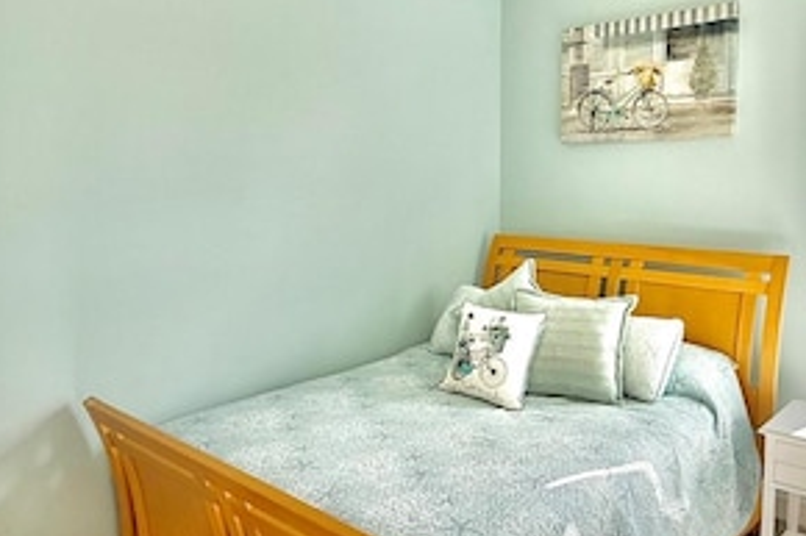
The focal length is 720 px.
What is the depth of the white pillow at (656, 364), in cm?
268.8
